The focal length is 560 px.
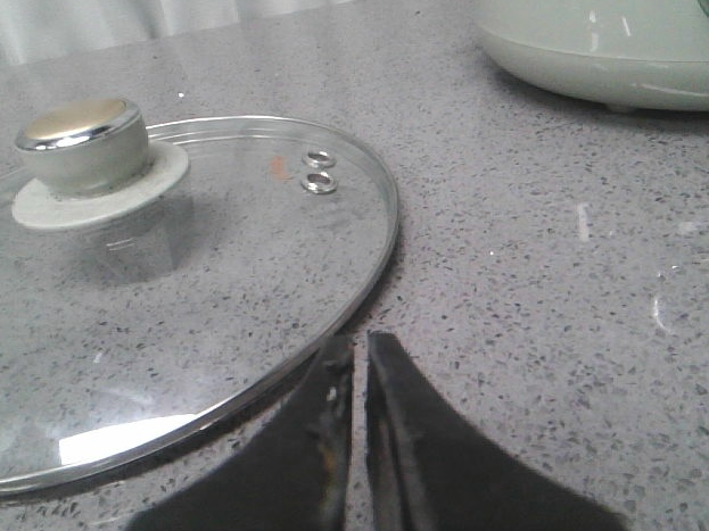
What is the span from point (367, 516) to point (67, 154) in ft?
0.533

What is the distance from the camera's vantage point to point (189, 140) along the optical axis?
35.6cm

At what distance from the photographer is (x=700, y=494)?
0.135 m

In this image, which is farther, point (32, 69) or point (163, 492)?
point (32, 69)

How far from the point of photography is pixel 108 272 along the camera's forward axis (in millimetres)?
248

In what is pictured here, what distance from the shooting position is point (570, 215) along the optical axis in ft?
0.751

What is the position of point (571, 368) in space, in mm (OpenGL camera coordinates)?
(64, -31, -169)

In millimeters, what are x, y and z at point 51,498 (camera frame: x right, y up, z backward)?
(-85, -65, -161)

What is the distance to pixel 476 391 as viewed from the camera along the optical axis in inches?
6.60

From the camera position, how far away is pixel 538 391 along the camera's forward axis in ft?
0.539

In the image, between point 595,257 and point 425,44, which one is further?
point 425,44

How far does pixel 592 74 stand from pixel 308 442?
0.254 metres

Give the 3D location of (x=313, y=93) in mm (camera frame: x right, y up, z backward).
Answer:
(-29, 122, -393)

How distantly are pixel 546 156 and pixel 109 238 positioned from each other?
215 mm

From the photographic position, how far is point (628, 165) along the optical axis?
0.252 meters

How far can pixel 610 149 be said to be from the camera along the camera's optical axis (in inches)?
10.46

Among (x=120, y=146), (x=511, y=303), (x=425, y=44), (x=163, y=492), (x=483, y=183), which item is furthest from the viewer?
(x=425, y=44)

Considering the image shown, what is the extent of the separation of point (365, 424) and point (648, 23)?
224 millimetres

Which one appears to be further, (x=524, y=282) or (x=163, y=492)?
(x=524, y=282)

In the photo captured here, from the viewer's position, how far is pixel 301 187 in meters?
0.285

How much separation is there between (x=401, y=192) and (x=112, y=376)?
0.145m

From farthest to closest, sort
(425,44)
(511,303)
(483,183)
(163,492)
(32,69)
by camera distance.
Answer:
(32,69), (425,44), (483,183), (511,303), (163,492)

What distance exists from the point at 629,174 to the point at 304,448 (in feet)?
0.738
